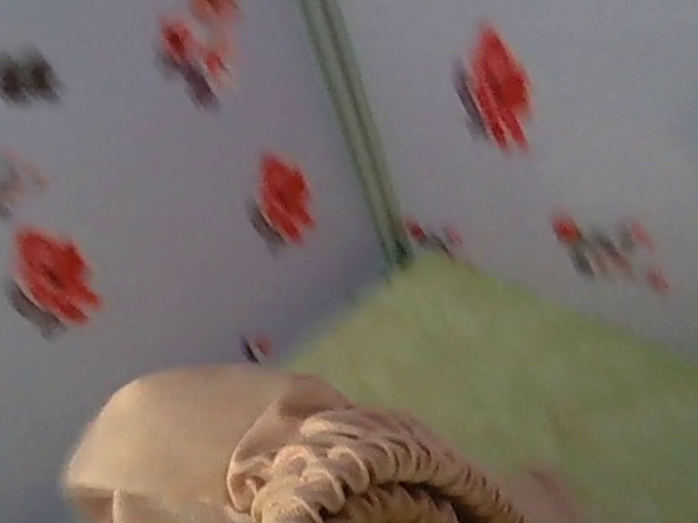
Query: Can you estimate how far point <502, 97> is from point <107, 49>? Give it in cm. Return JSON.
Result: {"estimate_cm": 36.2}
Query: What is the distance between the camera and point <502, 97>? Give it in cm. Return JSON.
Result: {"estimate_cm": 61.8}
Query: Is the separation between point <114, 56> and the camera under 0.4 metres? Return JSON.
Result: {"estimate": false}
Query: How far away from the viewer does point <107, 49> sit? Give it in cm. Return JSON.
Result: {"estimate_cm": 60.3}
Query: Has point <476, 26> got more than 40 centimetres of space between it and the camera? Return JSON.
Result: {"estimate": true}
